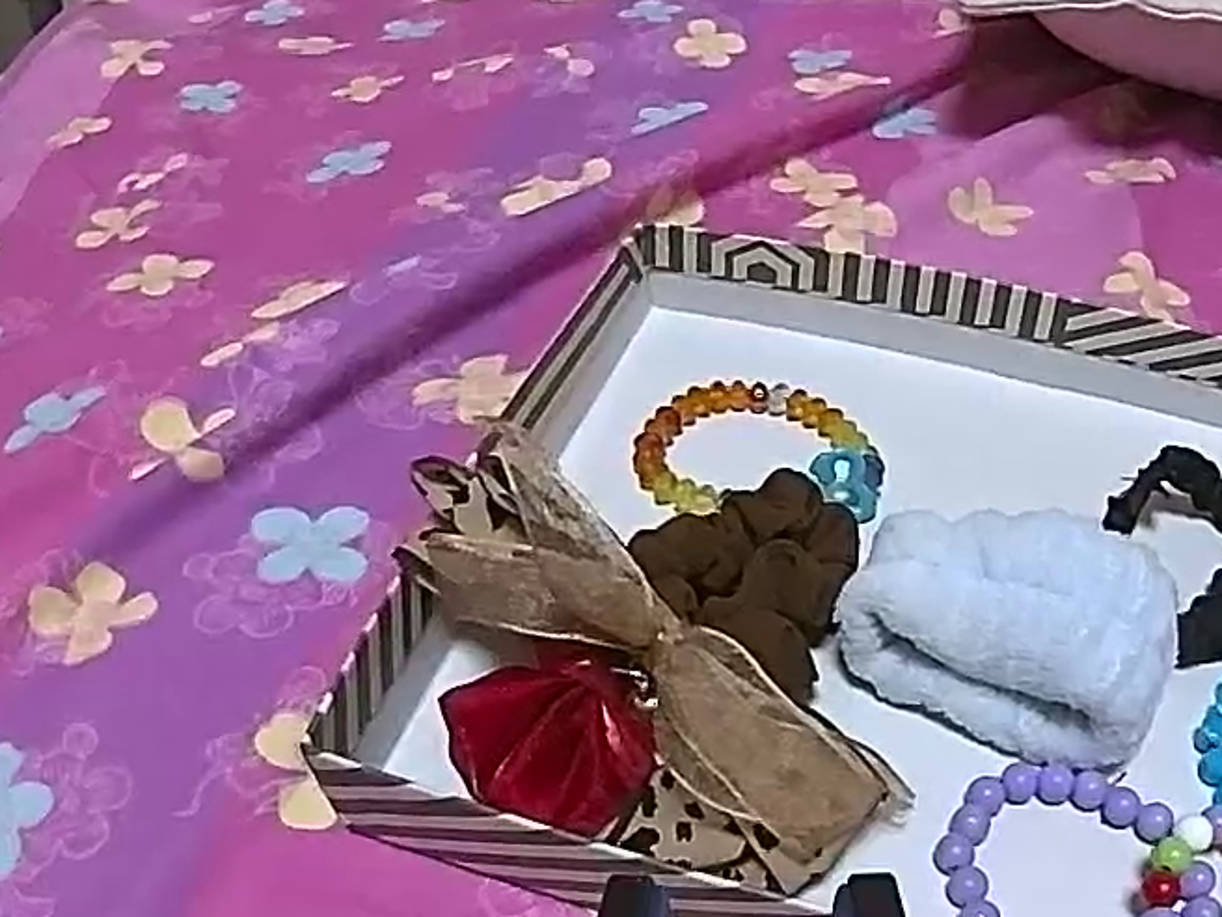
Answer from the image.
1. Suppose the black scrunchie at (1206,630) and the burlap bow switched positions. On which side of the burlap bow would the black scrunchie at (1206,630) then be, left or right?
left
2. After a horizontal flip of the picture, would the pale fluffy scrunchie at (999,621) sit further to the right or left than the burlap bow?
left
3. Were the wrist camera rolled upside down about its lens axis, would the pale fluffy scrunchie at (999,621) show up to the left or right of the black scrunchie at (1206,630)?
right
